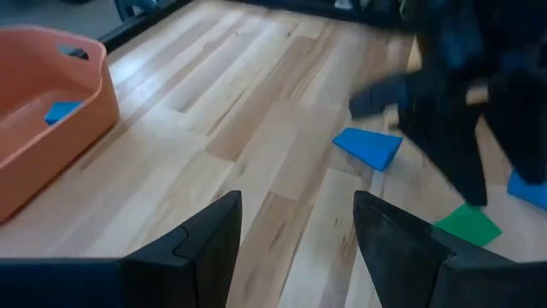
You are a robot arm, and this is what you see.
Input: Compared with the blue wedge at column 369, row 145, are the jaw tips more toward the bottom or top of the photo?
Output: bottom
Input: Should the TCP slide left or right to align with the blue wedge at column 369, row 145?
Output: right
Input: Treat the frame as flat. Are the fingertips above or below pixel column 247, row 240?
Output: above
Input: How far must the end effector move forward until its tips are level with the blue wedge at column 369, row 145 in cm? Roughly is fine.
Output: 16
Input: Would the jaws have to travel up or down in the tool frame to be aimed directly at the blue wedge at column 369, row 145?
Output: down
